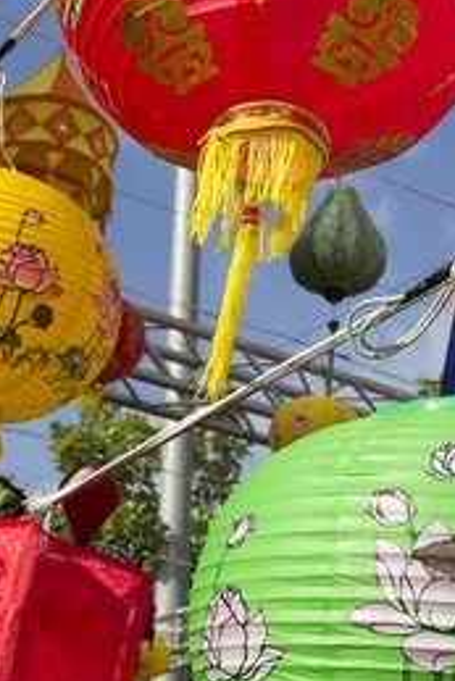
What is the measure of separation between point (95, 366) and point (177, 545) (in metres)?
7.73

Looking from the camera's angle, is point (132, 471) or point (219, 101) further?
point (132, 471)

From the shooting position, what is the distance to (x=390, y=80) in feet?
6.56

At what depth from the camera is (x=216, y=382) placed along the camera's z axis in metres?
2.26

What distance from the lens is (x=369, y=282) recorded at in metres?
5.76

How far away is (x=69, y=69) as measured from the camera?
4.00m

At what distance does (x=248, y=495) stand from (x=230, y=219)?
39 centimetres

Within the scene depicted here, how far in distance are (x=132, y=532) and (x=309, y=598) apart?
38.3 ft

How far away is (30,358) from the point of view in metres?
2.77

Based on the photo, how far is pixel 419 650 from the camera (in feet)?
5.15

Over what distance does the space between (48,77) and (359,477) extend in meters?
2.53

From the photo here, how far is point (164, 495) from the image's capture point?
35.8 feet

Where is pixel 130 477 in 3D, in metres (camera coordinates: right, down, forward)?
(-0.87, 1.23, 13.66)

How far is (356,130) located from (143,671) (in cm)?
532

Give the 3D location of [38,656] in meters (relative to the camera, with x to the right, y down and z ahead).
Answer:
(-0.37, 0.62, 2.99)

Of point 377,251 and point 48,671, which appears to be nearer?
point 48,671

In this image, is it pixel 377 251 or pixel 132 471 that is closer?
pixel 377 251

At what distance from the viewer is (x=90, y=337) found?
9.55 ft

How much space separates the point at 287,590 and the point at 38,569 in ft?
4.68

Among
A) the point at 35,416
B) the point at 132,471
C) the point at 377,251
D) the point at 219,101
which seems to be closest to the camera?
the point at 219,101

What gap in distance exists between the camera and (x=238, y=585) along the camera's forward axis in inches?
69.1

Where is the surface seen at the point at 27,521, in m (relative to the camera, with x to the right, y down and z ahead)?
(-0.41, 0.37, 3.11)

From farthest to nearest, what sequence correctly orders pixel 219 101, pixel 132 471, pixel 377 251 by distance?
pixel 132 471 > pixel 377 251 > pixel 219 101
